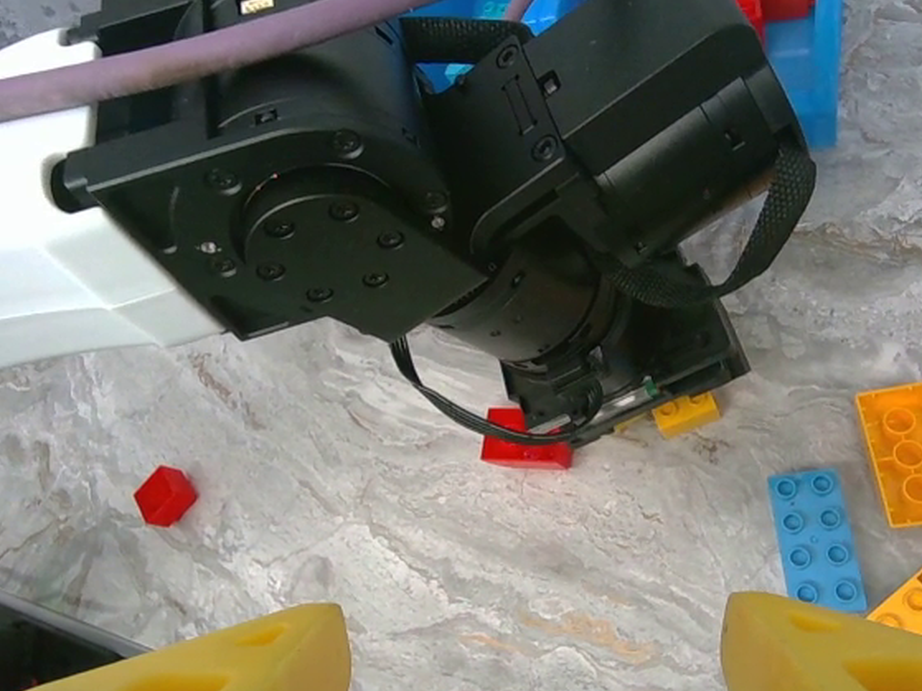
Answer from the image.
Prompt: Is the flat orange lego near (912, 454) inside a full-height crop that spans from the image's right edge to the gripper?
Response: Yes

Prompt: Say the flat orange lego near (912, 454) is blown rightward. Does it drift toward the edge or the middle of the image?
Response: The edge

